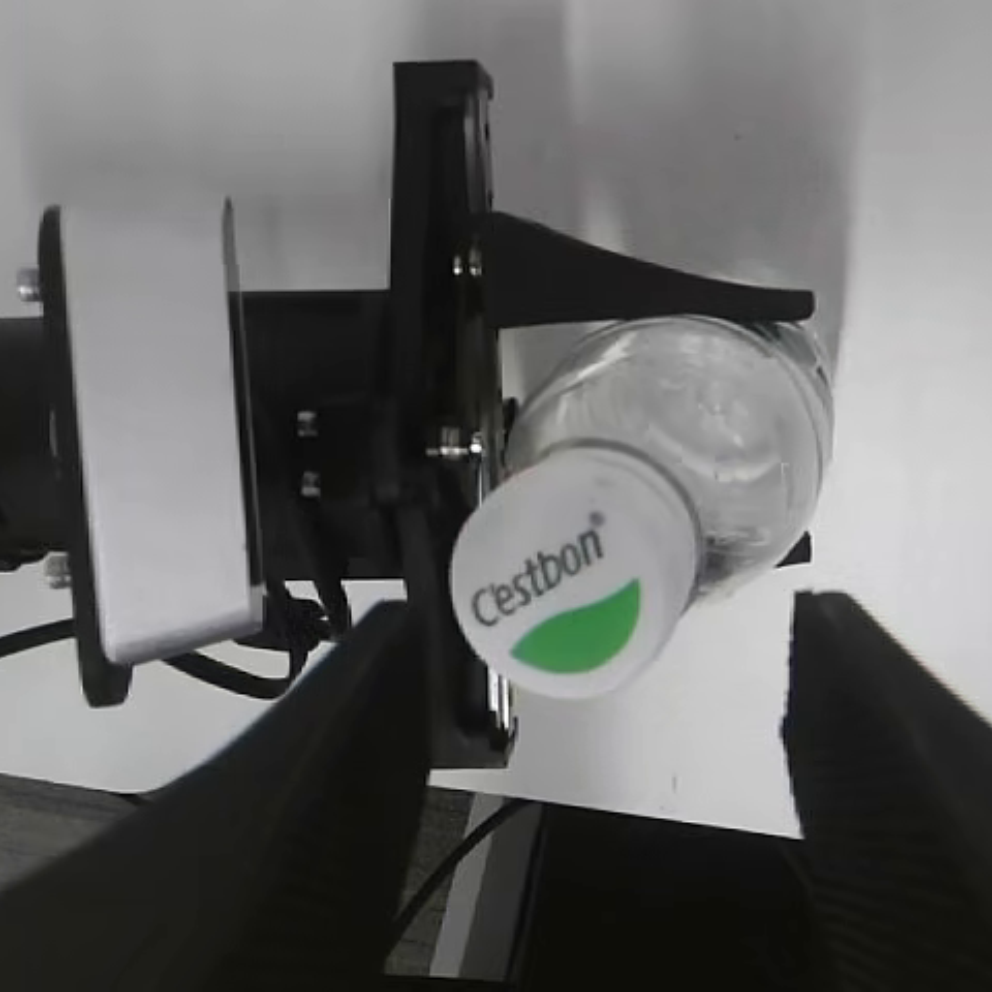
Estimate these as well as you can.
> how much to nudge the hand left or right for the bottle located at (585,587)
Measure in mm. Use signs: + is right.
-3
> if the hand moves 40 mm straight ahead, does it still fall short of the bottle located at (585,587)
Reply YES or NO.
NO
